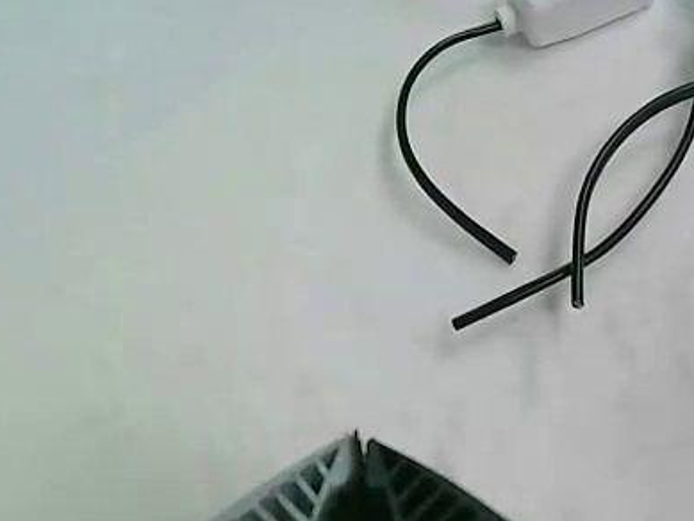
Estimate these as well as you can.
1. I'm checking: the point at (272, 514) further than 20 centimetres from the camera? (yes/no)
no
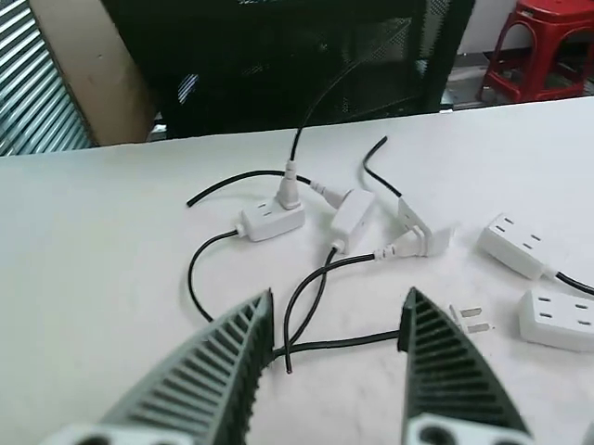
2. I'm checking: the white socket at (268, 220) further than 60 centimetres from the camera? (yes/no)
no
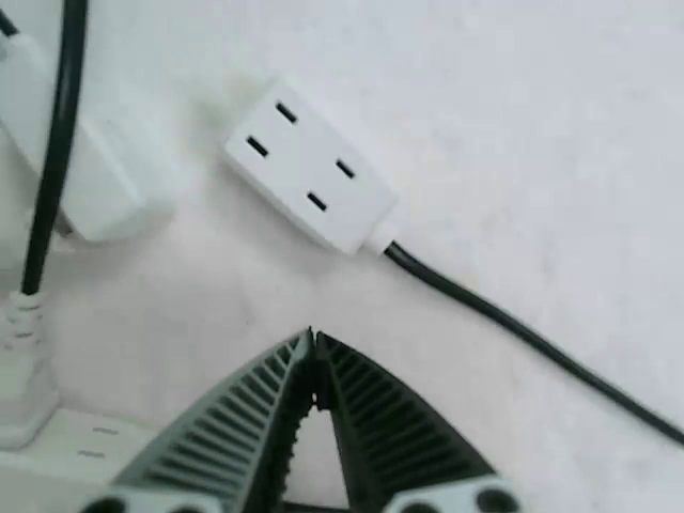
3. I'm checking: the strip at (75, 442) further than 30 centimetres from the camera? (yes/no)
no
